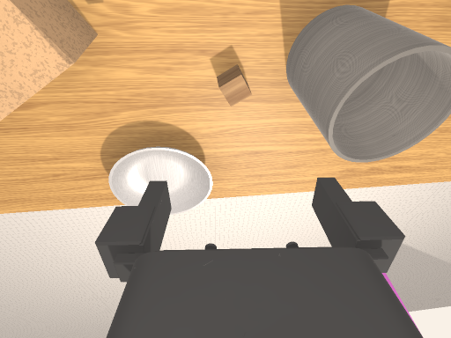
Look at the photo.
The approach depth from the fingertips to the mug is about four inches.
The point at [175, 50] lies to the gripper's left.
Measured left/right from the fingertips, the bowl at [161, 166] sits three inches to the left.
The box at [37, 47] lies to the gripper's left.
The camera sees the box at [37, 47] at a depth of six inches.
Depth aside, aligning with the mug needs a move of five inches to the right and two inches up.
